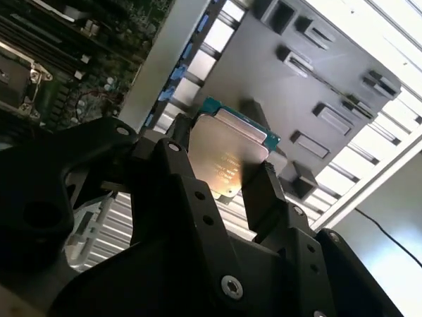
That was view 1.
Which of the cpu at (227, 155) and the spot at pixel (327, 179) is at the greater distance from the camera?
the spot at pixel (327, 179)

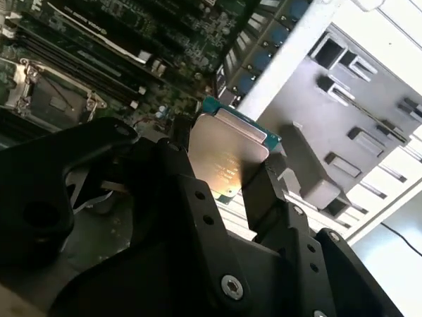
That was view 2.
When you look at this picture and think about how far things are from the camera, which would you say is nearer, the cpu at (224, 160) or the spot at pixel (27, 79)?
the cpu at (224, 160)

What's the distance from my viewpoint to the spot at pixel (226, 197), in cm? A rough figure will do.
around 16 centimeters

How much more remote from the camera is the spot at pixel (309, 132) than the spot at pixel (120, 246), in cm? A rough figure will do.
around 8 centimeters

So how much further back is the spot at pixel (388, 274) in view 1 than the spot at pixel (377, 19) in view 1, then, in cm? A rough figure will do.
around 154 centimeters

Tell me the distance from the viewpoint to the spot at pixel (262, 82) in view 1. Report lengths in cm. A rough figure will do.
around 35 centimeters

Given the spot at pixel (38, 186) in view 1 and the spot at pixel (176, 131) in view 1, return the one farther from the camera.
the spot at pixel (176, 131) in view 1

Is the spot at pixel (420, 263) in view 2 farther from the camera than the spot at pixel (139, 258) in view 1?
yes

